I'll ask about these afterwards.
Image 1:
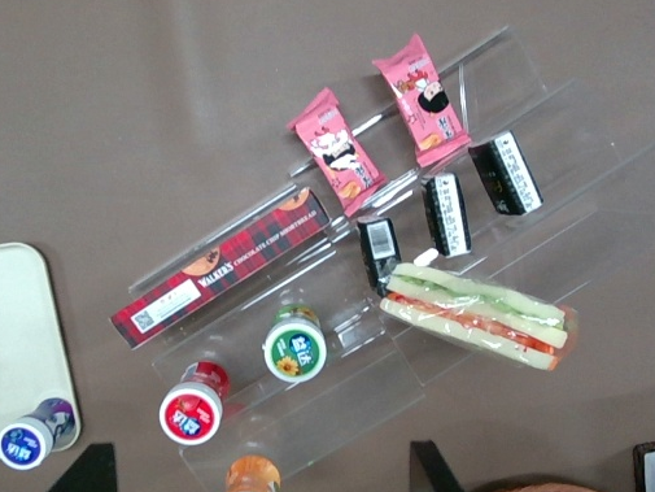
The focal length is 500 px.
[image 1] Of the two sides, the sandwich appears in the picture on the right.
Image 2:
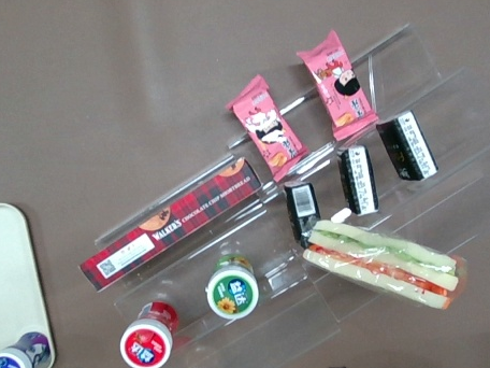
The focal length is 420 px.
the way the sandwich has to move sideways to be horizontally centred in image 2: left.
